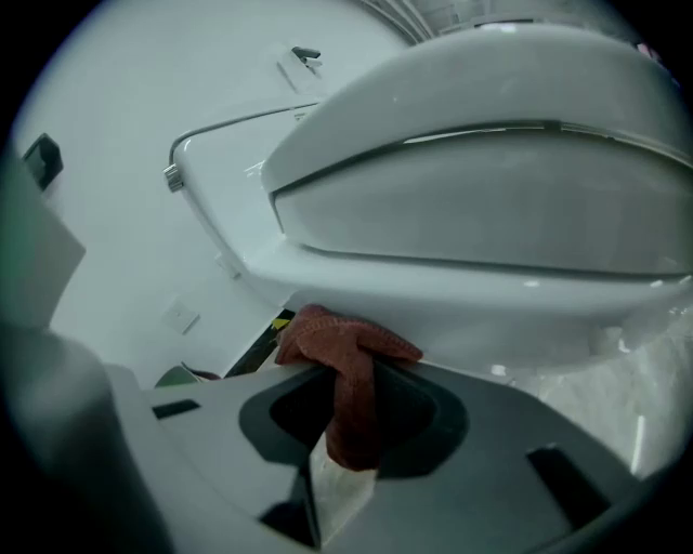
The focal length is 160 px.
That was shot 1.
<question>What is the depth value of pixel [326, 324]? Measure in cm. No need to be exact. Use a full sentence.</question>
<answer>Pixel [326, 324] is at a depth of 10 cm.</answer>
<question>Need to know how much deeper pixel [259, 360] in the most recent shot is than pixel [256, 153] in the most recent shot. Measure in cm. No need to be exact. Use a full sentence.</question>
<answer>Along the optical axis, pixel [259, 360] in the most recent shot is offset behind pixel [256, 153] in the most recent shot by 36 cm.</answer>
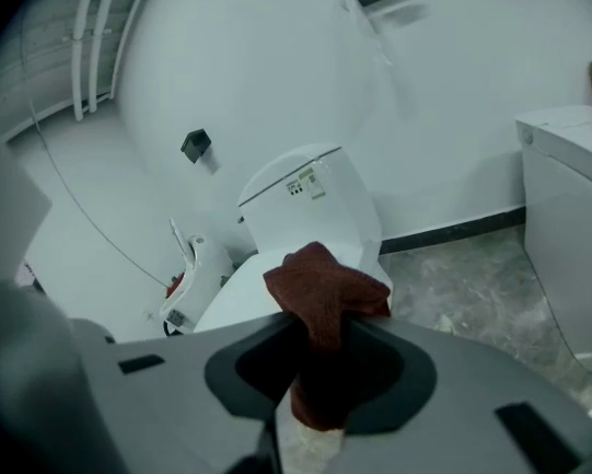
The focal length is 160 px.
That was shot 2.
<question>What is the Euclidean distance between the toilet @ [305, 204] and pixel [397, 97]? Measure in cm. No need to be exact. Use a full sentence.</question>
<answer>A string stretched from the toilet @ [305, 204] to pixel [397, 97] would measure 49 cm.</answer>
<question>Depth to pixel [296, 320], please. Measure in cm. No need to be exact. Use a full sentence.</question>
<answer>The distance between the lens and pixel [296, 320] is 9 cm.</answer>
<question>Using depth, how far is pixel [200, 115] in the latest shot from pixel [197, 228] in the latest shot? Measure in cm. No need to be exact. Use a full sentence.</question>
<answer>Pixel [200, 115] in the latest shot and pixel [197, 228] in the latest shot are 109 cm apart.</answer>
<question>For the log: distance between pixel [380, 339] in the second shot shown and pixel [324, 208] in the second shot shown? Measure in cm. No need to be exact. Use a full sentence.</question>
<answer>The vector from pixel [380, 339] in the second shot shown to pixel [324, 208] in the second shot shown has a length of 35 cm.</answer>
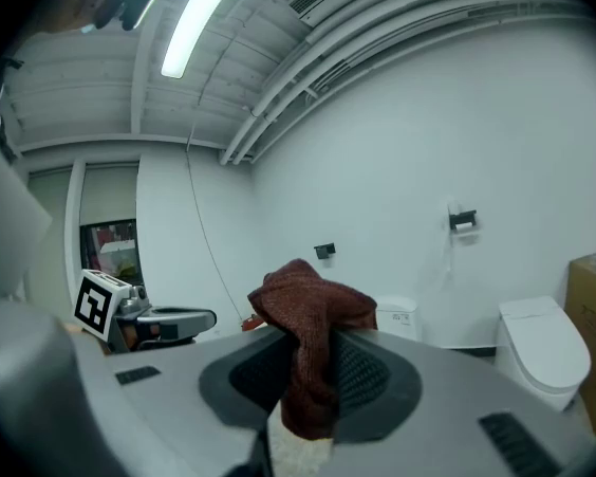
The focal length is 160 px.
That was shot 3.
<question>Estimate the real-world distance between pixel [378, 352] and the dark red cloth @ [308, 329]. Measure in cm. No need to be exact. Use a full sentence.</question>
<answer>The straight-line distance between pixel [378, 352] and the dark red cloth @ [308, 329] is 4 cm.</answer>
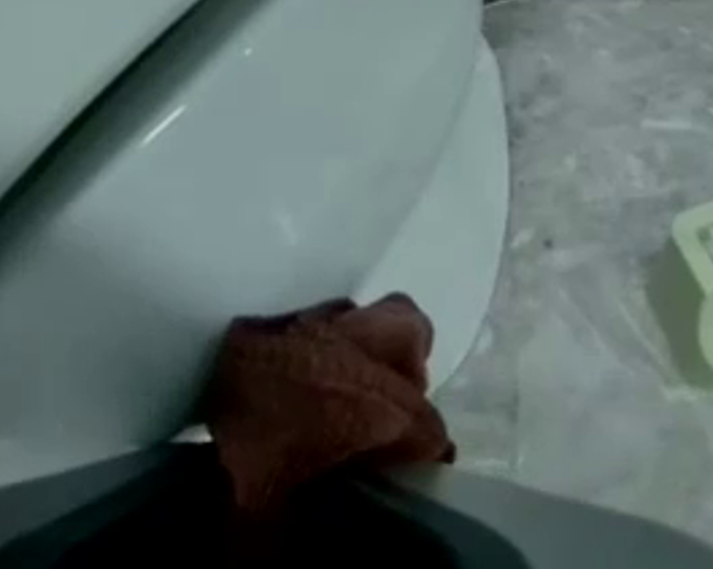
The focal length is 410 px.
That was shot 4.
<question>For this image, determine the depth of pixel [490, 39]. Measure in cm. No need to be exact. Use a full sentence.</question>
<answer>The range from the camera to pixel [490, 39] is 65 cm.</answer>
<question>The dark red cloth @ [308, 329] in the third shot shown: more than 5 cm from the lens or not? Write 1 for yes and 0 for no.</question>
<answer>1</answer>
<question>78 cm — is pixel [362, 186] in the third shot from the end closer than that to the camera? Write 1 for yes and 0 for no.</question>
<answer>1</answer>
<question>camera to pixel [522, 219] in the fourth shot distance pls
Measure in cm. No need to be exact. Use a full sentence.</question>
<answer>The depth of pixel [522, 219] in the fourth shot is 48 cm.</answer>
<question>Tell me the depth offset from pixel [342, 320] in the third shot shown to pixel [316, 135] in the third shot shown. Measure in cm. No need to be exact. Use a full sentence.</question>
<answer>The range offset of pixel [316, 135] in the third shot shown beyond pixel [342, 320] in the third shot shown is 141 cm.</answer>
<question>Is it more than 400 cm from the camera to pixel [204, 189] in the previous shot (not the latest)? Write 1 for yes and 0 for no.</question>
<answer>0</answer>
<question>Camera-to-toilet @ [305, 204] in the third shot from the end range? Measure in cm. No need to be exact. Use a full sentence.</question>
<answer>Looking through the camera, the toilet @ [305, 204] in the third shot from the end is about 43 cm away.</answer>
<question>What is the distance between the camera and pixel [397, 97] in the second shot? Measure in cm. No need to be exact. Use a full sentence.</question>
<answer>Pixel [397, 97] in the second shot appears at a camera distance of 38 cm.</answer>
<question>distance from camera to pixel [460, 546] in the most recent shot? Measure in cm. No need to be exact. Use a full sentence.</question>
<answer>From where the picture was taken, pixel [460, 546] in the most recent shot is about 6 cm away.</answer>
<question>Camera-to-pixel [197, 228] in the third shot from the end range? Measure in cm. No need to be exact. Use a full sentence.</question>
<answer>Along the camera's viewing axis, pixel [197, 228] in the third shot from the end is 158 cm out.</answer>
